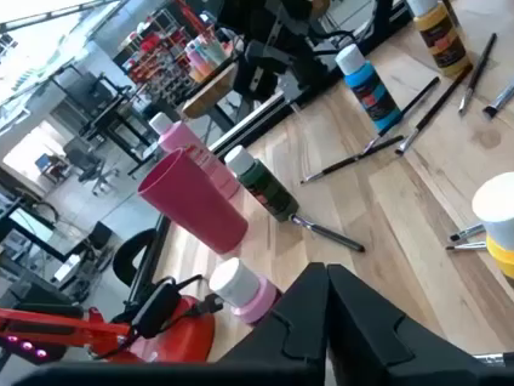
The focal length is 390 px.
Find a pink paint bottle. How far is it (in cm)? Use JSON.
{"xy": [241, 288], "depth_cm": 26.6}
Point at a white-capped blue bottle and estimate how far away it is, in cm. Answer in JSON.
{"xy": [360, 77], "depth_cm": 43.3}
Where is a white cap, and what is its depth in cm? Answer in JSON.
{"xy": [512, 202], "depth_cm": 15.3}
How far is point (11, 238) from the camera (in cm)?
364.7
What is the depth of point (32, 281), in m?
3.232
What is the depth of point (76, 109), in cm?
504.1
